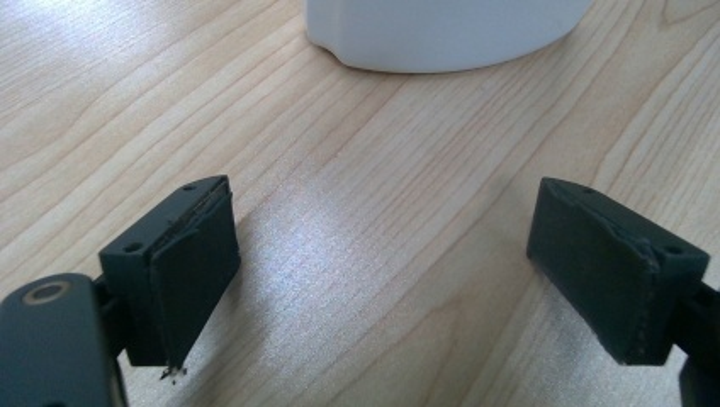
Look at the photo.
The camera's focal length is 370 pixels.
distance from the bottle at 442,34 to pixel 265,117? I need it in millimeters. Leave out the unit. 62
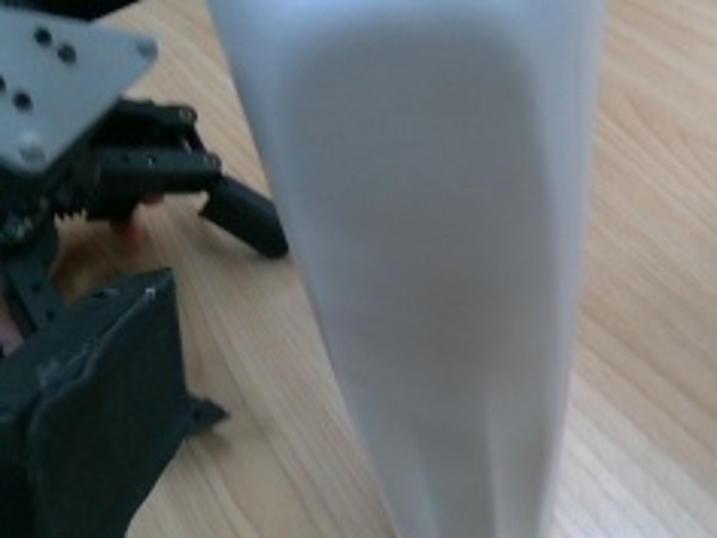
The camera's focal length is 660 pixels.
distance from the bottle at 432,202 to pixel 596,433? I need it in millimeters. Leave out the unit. 159
